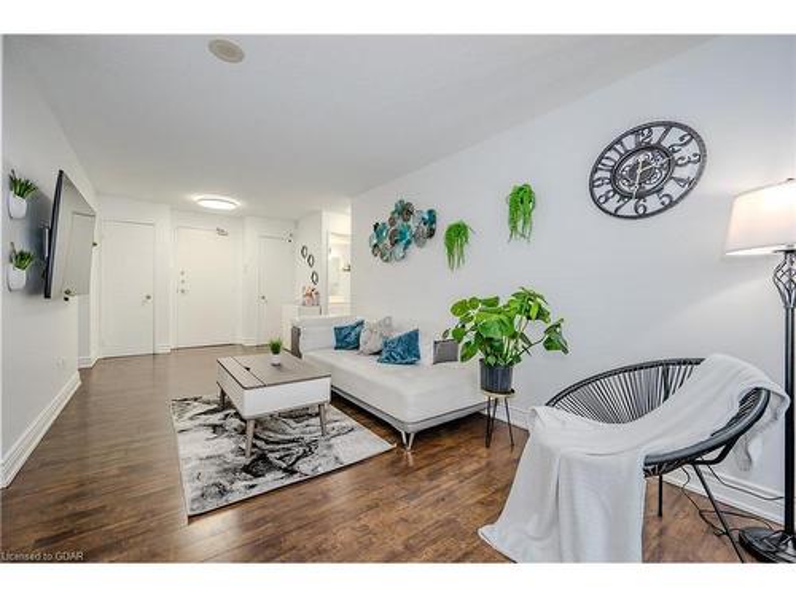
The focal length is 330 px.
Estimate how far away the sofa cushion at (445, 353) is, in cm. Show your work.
Edge pixels: (433, 351), (458, 351)
Actual size: about 23.0 cm
Apparent size = 458 - 433 = 25 px
Distance = focal length * actual size / apparent size = 330 * 23.0 / 25 = 303.6 cm
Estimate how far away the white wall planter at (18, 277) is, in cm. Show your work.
Edge pixels: (12, 264), (12, 291)
Actual size: about 15.0 cm
Apparent size = 291 - 264 = 27 px
Distance = focal length * actual size / apparent size = 330 * 15.0 / 27 = 183.3 cm
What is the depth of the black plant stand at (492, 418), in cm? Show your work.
Edge pixels: (510, 391), (511, 450)
Actual size: about 40.7 cm
Apparent size = sqrt((511 - 510)^2 + (450 - 391)^2) = 59 px
Distance = focal length * actual size / apparent size = 330 * 40.7 / 59 = 227.6 cm
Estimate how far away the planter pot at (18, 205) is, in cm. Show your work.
Edge pixels: (12, 191), (13, 219)
Actual size: about 15.4 cm
Apparent size = sqrt((13 - 12)^2 + (219 - 191)^2) = 28 px
Distance = focal length * actual size / apparent size = 330 * 15.4 / 28 = 181.5 cm
